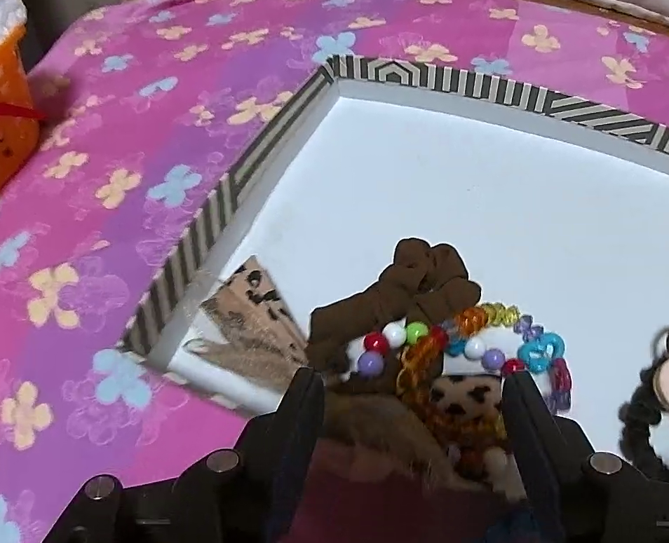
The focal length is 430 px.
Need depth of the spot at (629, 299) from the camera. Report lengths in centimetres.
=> 17.7 centimetres
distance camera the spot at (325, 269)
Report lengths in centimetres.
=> 21.0 centimetres
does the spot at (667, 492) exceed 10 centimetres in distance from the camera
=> nope
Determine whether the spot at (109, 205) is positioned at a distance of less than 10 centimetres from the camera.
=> nope
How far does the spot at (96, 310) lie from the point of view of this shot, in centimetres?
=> 21.6 centimetres
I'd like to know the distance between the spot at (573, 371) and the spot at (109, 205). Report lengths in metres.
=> 0.295 metres
